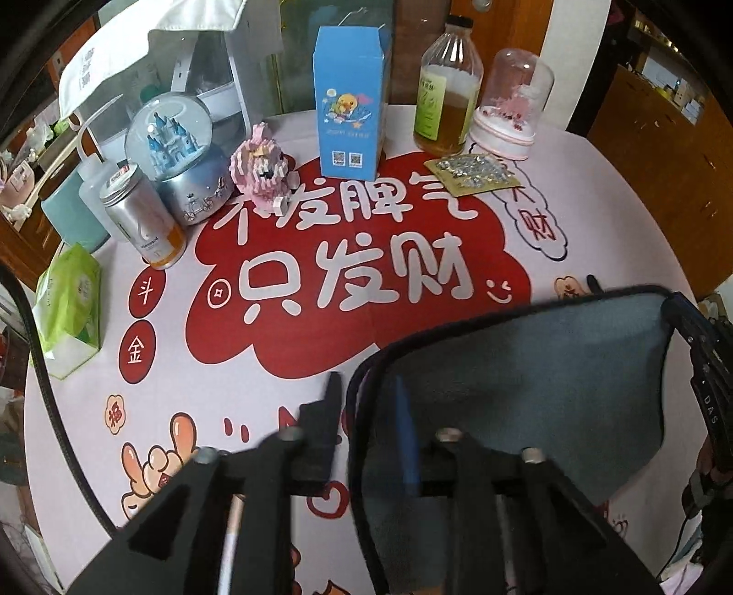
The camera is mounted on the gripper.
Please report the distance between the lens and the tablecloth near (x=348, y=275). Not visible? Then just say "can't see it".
10 in
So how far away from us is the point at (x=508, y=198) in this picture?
12 in
